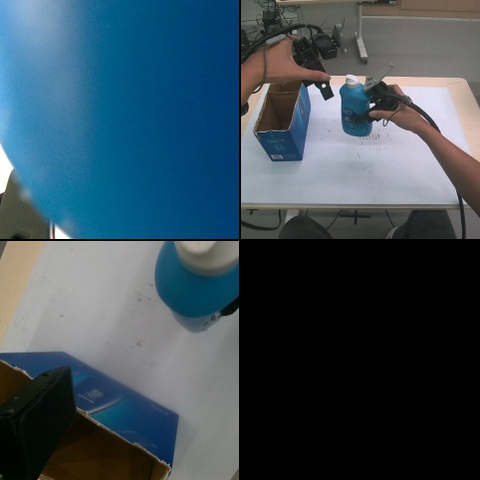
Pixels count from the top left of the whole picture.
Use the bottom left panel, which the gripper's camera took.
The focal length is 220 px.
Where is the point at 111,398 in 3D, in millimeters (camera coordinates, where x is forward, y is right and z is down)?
(308, -11, 54)

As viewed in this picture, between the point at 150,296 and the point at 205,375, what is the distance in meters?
0.165

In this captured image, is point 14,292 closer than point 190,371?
No

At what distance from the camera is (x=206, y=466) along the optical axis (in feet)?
1.194

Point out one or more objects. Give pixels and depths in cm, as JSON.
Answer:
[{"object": "white sheet", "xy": [86, 301], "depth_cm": 40.3}, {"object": "bottle", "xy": [206, 288], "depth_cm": 11.4}, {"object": "box", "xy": [127, 413], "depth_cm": 28.6}]

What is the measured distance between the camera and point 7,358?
0.917ft

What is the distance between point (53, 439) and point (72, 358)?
325 millimetres

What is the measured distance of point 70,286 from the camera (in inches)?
16.13

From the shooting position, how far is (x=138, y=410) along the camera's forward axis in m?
0.310

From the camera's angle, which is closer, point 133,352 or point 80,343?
point 133,352

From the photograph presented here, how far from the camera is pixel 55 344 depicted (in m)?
0.429

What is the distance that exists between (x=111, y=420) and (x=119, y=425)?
11 mm

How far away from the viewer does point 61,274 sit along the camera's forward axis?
41.3cm

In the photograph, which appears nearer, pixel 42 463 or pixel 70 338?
pixel 42 463

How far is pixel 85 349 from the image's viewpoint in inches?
16.22

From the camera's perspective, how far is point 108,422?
0.795ft

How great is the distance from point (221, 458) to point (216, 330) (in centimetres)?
22.3

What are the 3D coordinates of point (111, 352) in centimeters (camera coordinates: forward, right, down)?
(39.7, -1.2, -1.5)
